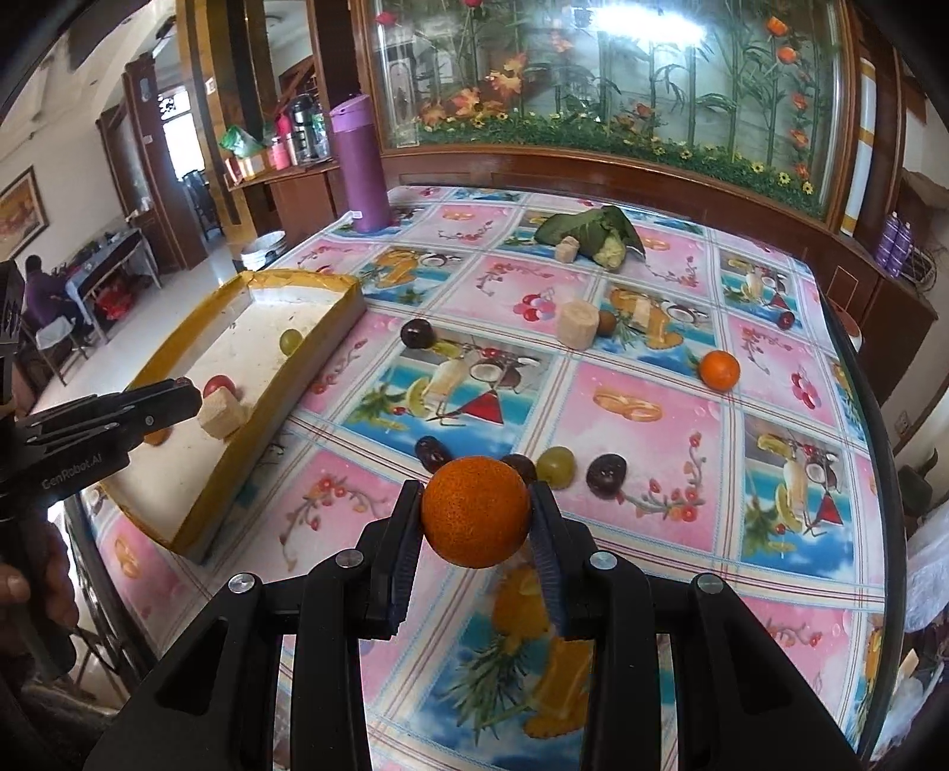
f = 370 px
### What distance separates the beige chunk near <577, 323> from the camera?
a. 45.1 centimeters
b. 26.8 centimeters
b

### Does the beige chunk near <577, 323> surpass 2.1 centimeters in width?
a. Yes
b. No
a

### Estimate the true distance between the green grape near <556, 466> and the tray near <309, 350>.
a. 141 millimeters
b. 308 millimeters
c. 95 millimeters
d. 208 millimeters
d

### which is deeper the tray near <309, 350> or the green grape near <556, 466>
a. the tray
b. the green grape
a

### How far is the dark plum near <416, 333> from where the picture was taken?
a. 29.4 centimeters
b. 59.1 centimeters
a

